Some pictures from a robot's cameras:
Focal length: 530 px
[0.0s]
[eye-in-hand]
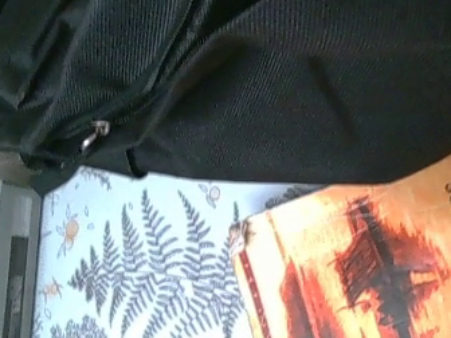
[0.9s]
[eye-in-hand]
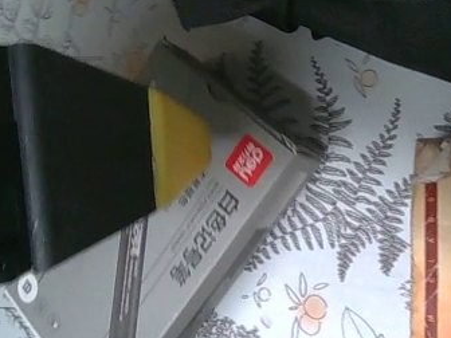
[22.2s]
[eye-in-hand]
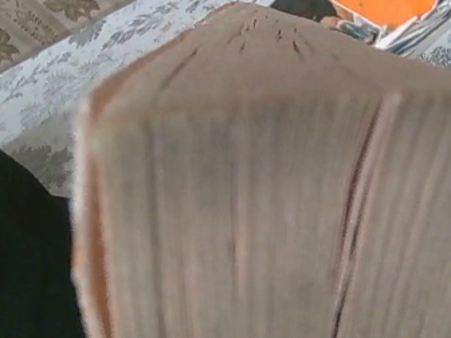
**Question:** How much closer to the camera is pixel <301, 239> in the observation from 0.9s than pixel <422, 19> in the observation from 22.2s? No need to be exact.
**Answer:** 0.15 m

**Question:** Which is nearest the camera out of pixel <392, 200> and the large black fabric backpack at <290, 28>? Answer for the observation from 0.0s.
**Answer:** the large black fabric backpack at <290, 28>

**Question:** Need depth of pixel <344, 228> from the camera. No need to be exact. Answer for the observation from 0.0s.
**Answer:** 0.22 m

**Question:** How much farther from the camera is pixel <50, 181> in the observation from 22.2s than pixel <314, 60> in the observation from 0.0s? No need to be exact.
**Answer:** 0.39 m

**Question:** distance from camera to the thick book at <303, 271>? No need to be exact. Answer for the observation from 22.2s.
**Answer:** 0.05 m

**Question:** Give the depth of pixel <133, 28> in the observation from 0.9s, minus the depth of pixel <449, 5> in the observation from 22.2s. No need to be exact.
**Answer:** -0.09 m

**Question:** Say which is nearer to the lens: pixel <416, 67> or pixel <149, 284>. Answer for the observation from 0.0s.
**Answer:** pixel <416, 67>

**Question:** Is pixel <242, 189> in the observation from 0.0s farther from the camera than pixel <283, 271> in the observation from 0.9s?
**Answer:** yes

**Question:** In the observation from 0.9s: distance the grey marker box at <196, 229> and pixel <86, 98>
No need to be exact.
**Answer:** 0.08 m

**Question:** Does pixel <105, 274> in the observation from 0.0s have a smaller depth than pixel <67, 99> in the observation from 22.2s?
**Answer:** yes

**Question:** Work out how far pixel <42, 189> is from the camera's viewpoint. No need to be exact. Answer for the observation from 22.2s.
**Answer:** 0.43 m

